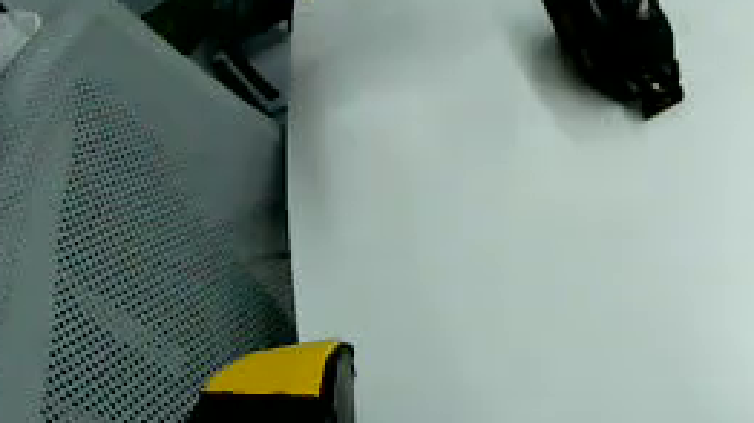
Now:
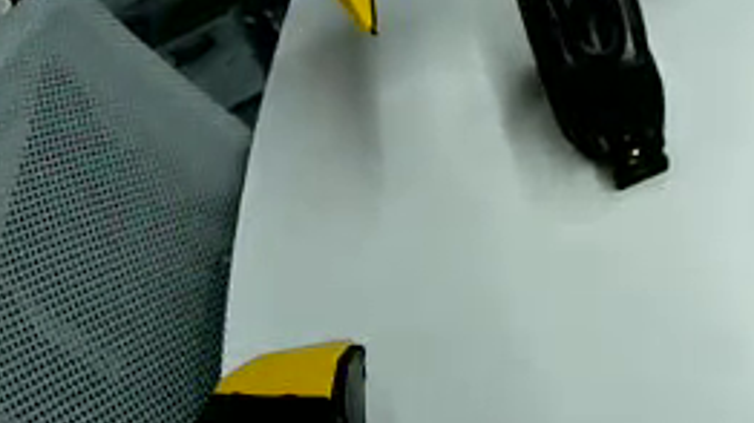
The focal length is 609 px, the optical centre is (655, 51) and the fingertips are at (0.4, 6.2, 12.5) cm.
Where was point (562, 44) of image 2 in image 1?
[591, 1]
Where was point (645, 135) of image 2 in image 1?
[662, 71]
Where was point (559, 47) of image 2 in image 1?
[589, 4]
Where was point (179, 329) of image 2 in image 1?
[241, 319]
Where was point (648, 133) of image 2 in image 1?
[665, 70]
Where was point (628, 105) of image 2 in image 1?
[646, 51]
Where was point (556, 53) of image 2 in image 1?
[585, 10]
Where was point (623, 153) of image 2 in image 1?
[646, 89]
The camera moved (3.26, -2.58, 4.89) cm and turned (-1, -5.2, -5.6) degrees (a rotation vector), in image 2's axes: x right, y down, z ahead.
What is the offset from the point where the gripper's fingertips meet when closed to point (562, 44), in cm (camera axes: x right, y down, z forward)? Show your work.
Match in image 1: (591, 1)
Lens distortion: small
With the camera's turn undone = (591, 1) rotated by (1, 5.2, 5.6) degrees = (652, -13)
Parallax in x = 652 − 562 = 90 px
Pixels from centre = 652 − 655 = -3 px
Depth = (focal length × move right − pixels from centre × move ahead) / parallax = (609 × 3.26 − (-3) × 4.89) / 90 = (1985.34 − (-14.67)) / 90 = 2000.01 / 90 = 22.2 cm
Right of the camera = (x − centre x) × depth / focal length = (562 − 655) × 22.2 / 609 = -3.4 cm
Down from the camera = (y − centre y) × depth / focal length = (44 − 51) × 22.2 / 609 = -0.3 cm
Offset = (right, down, depth) − fingertips = (-3.4, -0.3, 22.2) − (0.4, 6.2, 12.5) = (-3.8, -6.5, 9.7) cm
Between the fingers? no
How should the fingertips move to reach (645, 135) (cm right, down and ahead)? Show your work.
Match in image 1: (662, 71)
Lens distortion: small
With the camera's turn undone = (662, 71) rotated by (1, 5.2, 5.6) degrees = (716, 64)
Parallax in x = 716 − 645 = 71 px
Pixels from centre = 716 − 655 = 61 px
Depth = (focal length × move right − pixels from centre × move ahead) / parallax = (609 × 3.26 − 61 × 4.89) / 71 = (1985.34 − 298.29) / 71 = 1687.05 / 71 = 23.8 cm
Right of the camera = (x − centre x) × depth / focal length = (645 − 655) × 23.8 / 609 = -0.4 cm
Down from the camera = (y − centre y) × depth / focal length = (135 − 51) × 23.8 / 609 = 3.3 cm
Offset = (right, down, depth) − fingertips = (-0.4, 3.3, 23.8) − (0.4, 6.2, 12.5) = (-0.8, -2.9, 11.3) cm
Between the fingers? no
